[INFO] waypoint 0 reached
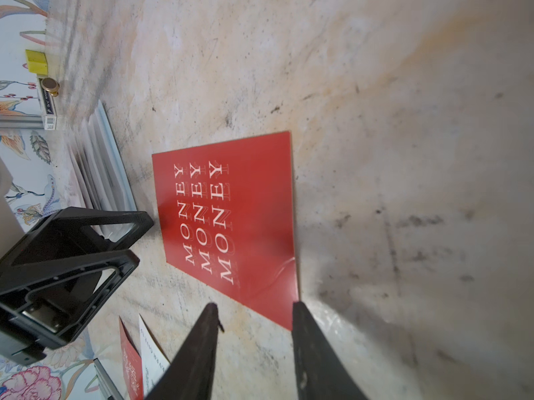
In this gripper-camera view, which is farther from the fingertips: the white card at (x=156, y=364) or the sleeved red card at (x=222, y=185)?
white card

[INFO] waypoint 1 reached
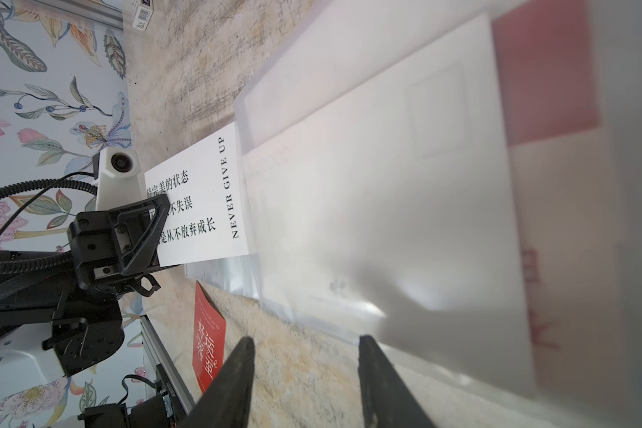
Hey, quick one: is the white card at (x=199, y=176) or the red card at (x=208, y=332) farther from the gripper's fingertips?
red card

